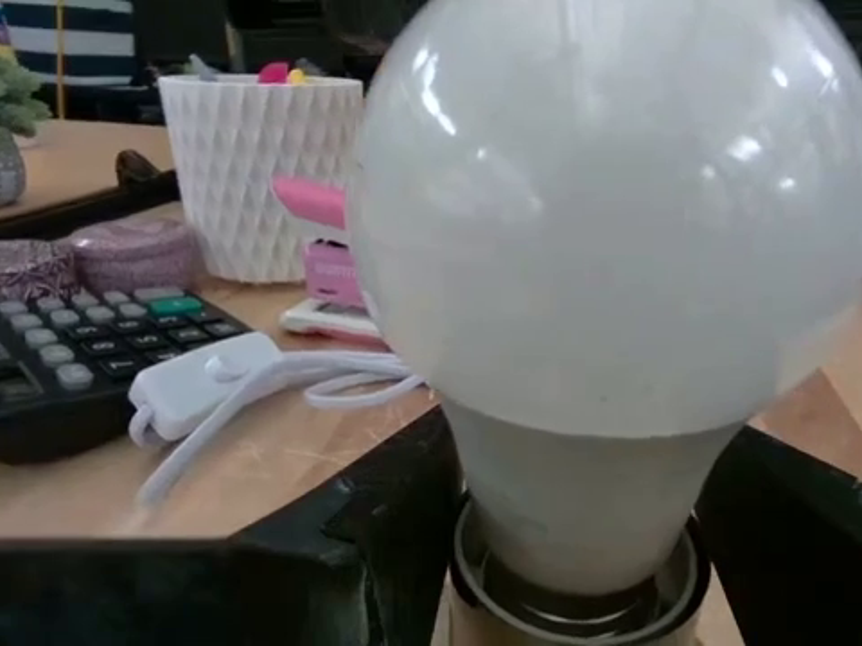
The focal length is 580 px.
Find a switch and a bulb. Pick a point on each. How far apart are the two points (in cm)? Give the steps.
Switch: at (212, 388), depth ≈ 21.0 cm
Bulb: at (616, 234), depth ≈ 4.7 cm
Difference across the image ≈ 11.9 cm
Depth difference = 21.0 − 4.7 = 16.3 cm
Total distance = √(difference across the image² + depth difference²) = √(11.9² + 16.3²) = 20.2 cm
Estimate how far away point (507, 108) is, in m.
0.048
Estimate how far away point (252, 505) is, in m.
0.195
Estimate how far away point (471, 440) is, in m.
0.068
